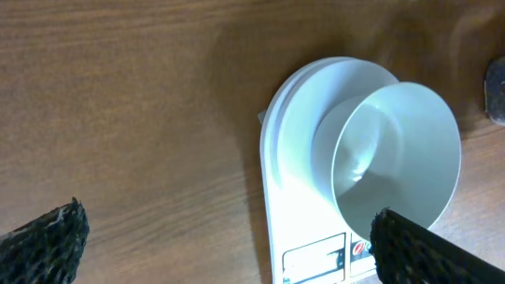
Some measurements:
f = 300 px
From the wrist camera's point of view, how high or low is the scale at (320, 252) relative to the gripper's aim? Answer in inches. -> down 6.5 inches
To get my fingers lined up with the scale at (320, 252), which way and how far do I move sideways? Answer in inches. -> right 3.2 inches
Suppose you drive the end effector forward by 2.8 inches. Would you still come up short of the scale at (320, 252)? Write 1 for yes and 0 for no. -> 1
